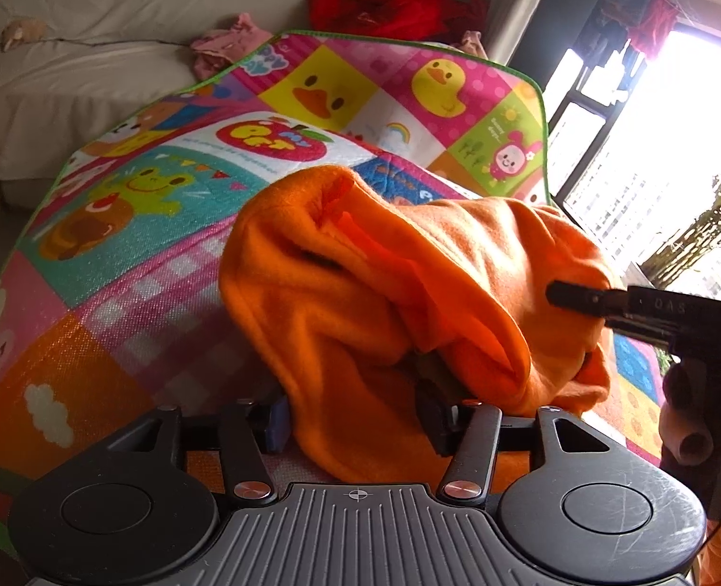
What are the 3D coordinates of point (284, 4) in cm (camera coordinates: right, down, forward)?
(-25.6, -99.4, 91.0)

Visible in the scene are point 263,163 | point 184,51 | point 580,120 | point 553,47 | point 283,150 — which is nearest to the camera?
point 263,163

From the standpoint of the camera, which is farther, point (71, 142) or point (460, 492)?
point (71, 142)

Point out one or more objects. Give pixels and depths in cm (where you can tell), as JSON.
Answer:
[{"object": "orange fleece garment", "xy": [355, 296]}, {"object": "pale sofa", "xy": [70, 90]}, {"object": "pink garment", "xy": [226, 42], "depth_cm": 75.7}, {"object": "colourful cartoon play mat", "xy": [141, 281], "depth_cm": 17.5}, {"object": "red cloth", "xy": [394, 9], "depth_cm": 84.3}]

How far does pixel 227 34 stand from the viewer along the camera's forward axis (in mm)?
782

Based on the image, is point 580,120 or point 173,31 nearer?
point 173,31

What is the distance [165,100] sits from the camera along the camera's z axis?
556 millimetres

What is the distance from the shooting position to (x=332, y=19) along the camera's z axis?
0.903m

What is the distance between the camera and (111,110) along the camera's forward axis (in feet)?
1.790

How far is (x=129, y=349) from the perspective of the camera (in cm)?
14.3

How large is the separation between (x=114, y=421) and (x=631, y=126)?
3294mm

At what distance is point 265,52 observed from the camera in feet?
2.202

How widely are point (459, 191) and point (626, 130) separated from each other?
2839mm

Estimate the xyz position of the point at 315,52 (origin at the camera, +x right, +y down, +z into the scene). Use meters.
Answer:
(-0.098, -0.540, 0.667)

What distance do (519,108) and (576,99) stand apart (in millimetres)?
2953

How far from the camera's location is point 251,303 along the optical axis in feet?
0.374

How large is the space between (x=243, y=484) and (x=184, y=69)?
95.5cm

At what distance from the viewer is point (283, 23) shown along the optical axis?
3.065ft
